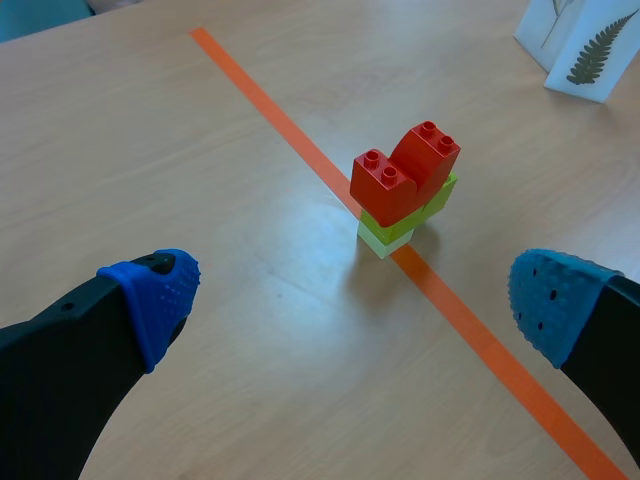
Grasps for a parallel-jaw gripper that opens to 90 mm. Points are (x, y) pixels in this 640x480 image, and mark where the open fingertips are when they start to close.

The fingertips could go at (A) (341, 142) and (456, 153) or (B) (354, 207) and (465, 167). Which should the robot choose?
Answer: B

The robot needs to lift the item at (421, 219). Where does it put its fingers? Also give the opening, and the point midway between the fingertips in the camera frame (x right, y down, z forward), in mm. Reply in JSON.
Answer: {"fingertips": [[340, 184], [463, 176]], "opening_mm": 83, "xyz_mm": [52, -44, 259]}

